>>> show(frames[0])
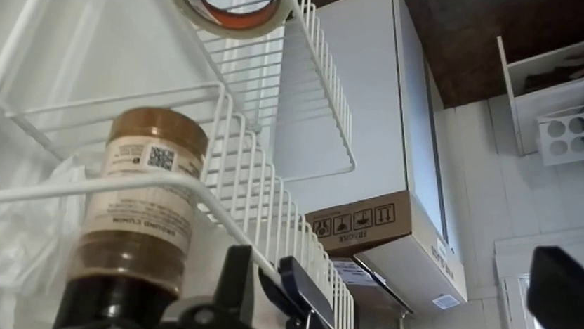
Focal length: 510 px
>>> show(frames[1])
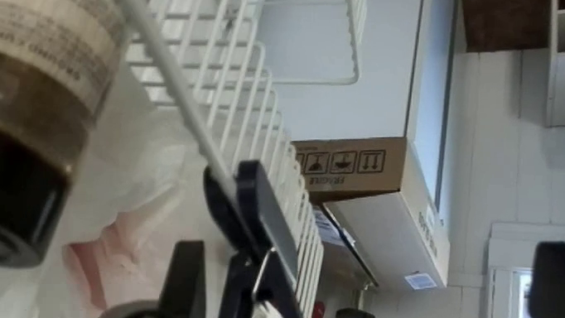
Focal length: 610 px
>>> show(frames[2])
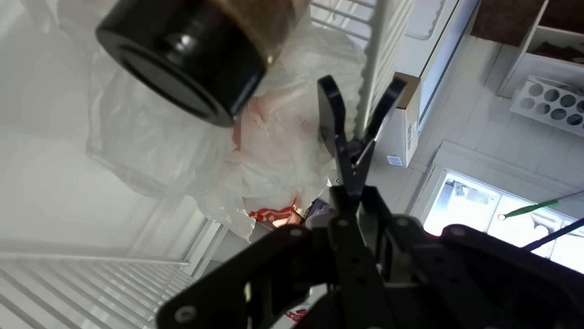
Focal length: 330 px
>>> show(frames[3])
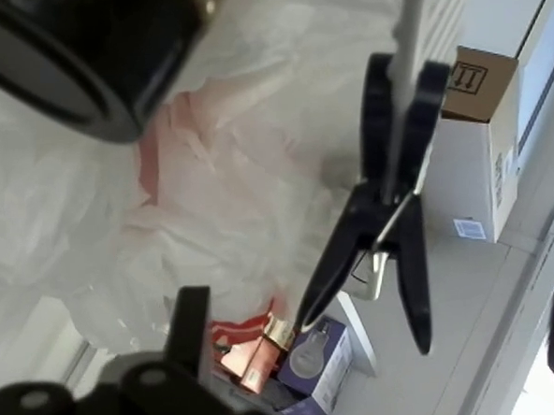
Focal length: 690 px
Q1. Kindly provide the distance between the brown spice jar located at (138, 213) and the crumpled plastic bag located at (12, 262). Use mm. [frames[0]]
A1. 51 millimeters

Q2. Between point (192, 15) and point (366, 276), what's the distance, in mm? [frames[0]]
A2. 952 millimeters

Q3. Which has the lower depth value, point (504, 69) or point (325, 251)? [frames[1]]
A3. point (325, 251)

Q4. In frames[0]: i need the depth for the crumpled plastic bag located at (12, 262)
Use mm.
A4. 196 millimeters

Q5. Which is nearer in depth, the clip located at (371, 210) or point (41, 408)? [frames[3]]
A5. point (41, 408)

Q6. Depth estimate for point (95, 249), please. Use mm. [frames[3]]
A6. 195 millimeters

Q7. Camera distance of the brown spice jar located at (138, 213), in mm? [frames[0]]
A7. 204 millimeters

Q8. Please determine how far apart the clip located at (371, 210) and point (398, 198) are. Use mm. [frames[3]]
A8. 7 millimeters

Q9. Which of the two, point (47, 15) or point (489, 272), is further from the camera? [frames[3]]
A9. point (489, 272)

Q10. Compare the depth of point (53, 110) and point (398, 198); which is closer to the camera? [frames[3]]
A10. point (53, 110)

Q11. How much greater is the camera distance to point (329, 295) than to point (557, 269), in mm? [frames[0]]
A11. 192 millimeters

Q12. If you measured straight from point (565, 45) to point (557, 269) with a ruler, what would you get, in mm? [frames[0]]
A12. 1850 millimeters

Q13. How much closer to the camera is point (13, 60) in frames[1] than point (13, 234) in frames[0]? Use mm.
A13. 59 millimeters

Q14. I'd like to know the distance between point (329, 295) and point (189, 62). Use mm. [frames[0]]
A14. 247 millimeters

